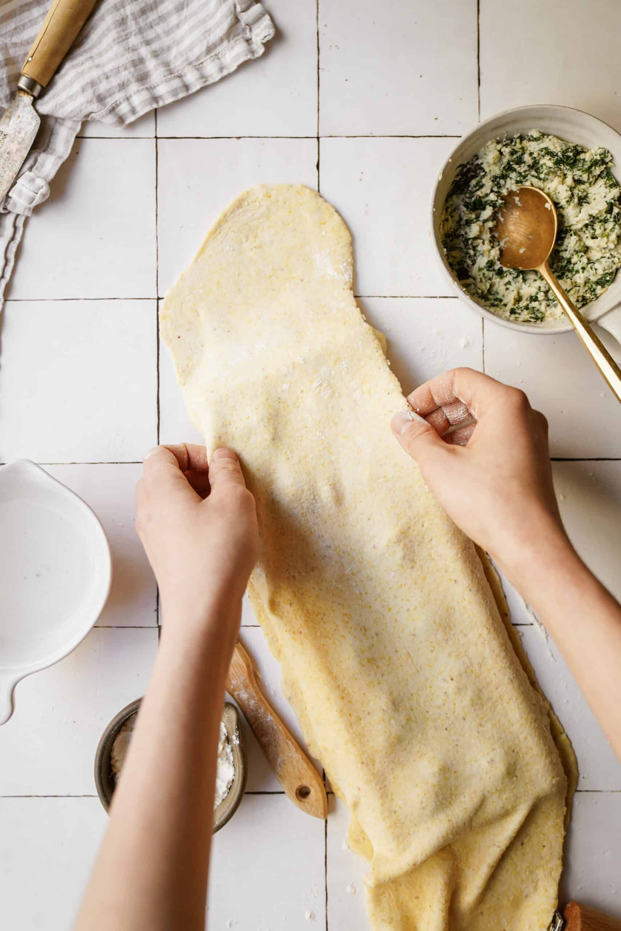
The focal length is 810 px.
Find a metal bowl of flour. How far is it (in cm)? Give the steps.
Position in the image: (237, 750)
Edges: (95, 752), (246, 769)
Apparent size = √((246 − 95)² + (769 − 752)²) = 152 px
True size ≈ 9.5 cm
Depth = focal length × true size ÷ apparent size = 810 × 9.5 ÷ 152 = 50.6 cm
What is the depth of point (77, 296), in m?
0.534
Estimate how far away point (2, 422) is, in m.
0.536
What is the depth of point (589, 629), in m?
0.402
